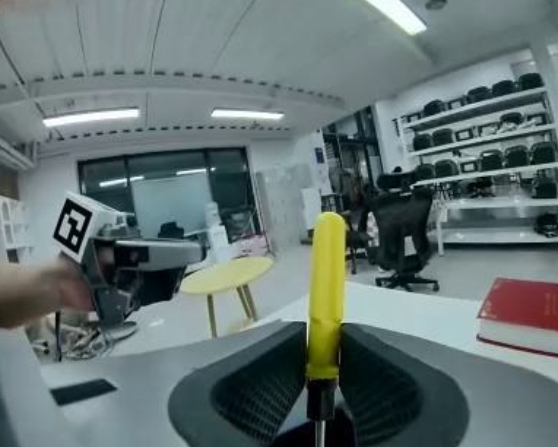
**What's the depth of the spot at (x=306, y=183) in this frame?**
18 ft or so.

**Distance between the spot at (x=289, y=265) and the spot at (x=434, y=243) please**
It's about 8 ft.

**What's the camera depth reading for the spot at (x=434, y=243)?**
Looks like 9 ft.

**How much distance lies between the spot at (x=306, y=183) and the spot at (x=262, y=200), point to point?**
Close to 4 ft.

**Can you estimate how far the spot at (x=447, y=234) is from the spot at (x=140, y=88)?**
Estimated: 15 ft.

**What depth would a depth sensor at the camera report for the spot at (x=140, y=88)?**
Around 7 ft.

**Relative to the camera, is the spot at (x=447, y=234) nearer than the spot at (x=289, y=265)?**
Yes.

